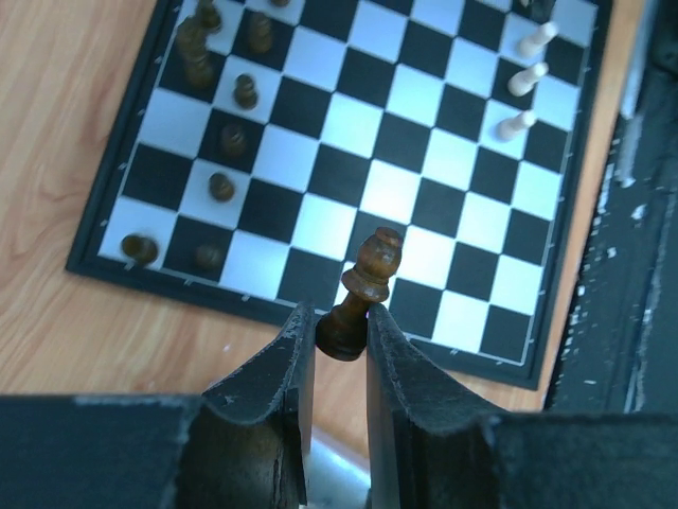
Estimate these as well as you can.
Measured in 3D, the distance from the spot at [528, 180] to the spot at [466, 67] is 0.093 m.
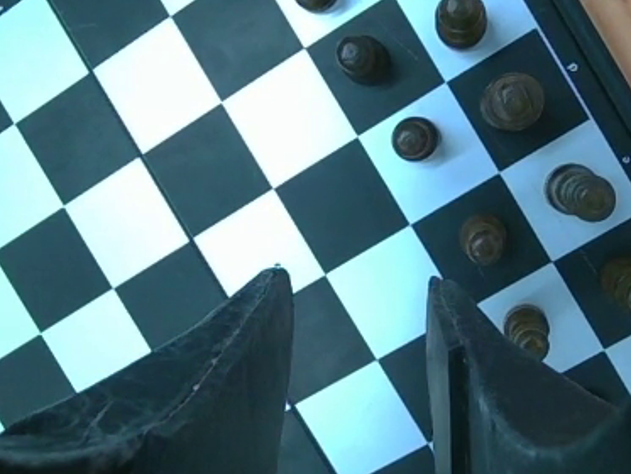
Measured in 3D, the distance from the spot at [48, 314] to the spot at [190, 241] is 0.064 m.
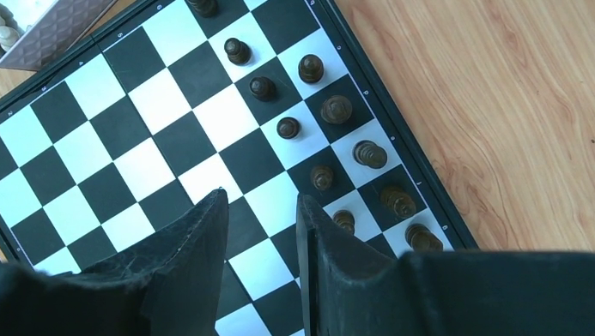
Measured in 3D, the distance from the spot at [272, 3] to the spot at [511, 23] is 0.166 m.
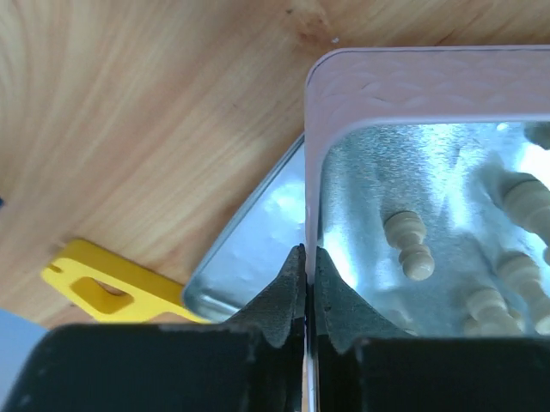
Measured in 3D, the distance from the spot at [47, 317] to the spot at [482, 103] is 0.340 m.
